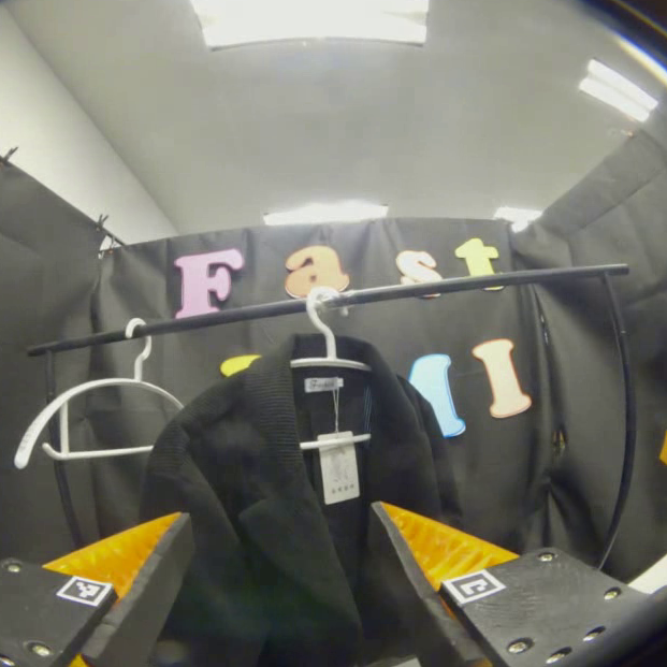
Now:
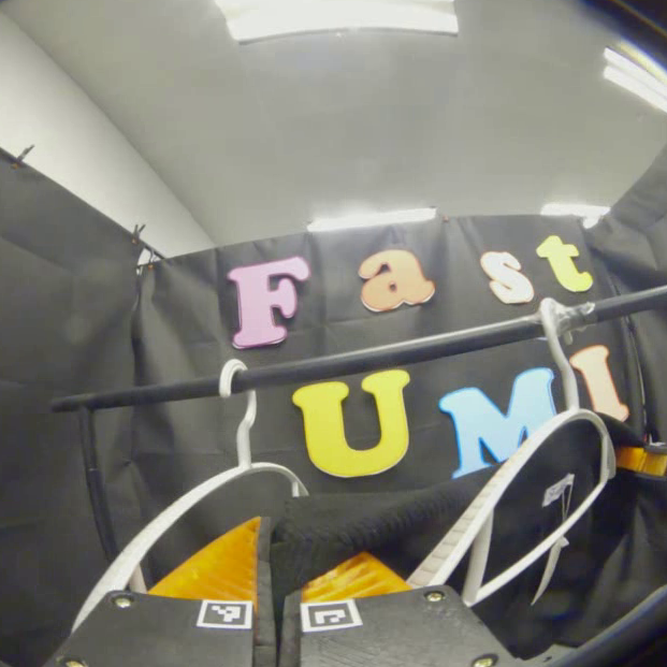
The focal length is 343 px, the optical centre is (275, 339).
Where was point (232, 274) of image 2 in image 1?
[178, 261]
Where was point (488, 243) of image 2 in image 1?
[407, 243]
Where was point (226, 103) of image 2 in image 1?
[194, 102]
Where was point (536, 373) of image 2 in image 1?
[435, 358]
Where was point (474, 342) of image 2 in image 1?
[261, 314]
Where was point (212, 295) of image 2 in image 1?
[160, 279]
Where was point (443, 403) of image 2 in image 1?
hidden
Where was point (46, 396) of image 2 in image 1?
[20, 358]
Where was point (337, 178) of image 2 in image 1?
[294, 174]
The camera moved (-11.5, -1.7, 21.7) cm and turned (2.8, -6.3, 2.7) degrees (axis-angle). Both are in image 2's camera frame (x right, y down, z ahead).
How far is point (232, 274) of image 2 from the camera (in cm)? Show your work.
In image 1: (178, 261)
Lens distortion: too large to triangulate
Depth by eye: about 121.0 cm
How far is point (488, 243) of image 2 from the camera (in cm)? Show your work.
In image 1: (407, 243)
Lens distortion: too large to triangulate
Depth by eye: about 111.1 cm
